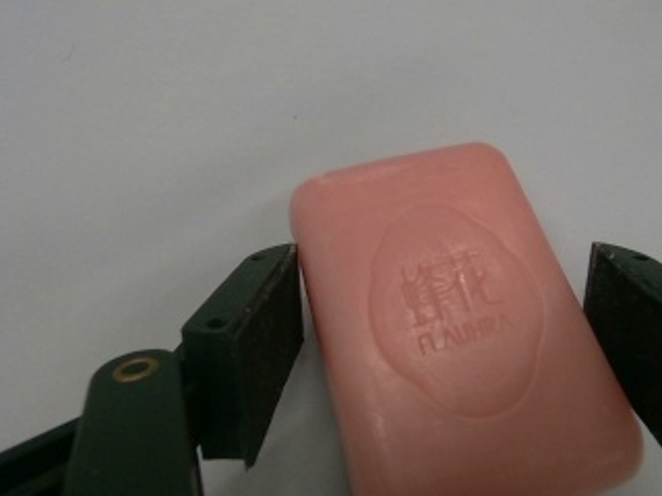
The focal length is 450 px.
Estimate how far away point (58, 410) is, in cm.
10.1
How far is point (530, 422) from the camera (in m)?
0.078
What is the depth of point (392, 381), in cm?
8.0
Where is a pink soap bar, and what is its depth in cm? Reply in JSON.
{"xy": [480, 408], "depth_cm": 7.8}
